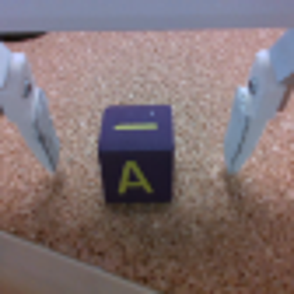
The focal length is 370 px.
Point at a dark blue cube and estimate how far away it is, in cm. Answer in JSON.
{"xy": [138, 152], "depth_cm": 16.2}
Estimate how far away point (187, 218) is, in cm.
17.5
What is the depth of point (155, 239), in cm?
16.7
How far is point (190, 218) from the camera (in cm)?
17.5
